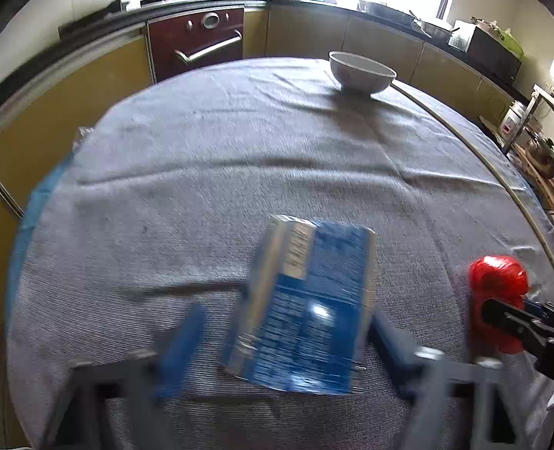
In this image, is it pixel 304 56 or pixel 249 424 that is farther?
pixel 304 56

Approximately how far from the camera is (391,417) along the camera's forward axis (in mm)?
96

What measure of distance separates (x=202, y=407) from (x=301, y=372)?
0.07m

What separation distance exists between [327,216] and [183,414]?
17.0 cm

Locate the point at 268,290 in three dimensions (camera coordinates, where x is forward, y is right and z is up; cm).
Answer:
(10.5, -0.4, -3.0)

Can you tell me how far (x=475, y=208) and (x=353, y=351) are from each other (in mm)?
250

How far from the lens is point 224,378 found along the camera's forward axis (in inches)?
4.32

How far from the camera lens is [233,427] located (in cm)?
9.2

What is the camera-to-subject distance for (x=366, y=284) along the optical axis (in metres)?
0.11

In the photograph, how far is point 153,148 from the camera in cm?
22.0

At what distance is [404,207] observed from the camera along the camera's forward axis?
19.2 centimetres

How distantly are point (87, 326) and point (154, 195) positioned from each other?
12.0 centimetres

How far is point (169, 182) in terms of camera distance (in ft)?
0.63

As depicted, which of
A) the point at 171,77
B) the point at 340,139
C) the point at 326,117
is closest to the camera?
the point at 340,139

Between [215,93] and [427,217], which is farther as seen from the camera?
[215,93]

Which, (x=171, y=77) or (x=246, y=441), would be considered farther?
(x=171, y=77)

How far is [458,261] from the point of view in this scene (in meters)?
0.16

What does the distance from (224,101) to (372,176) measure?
0.21m

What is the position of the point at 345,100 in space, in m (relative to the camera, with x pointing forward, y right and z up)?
(0.314, 0.102, 0.192)

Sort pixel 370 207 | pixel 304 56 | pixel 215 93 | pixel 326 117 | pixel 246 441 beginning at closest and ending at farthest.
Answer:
pixel 246 441 < pixel 370 207 < pixel 326 117 < pixel 215 93 < pixel 304 56

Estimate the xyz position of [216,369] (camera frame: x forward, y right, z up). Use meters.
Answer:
(0.112, -0.035, -0.081)

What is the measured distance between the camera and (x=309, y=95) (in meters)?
0.31

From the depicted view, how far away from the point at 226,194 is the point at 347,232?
4.08 inches
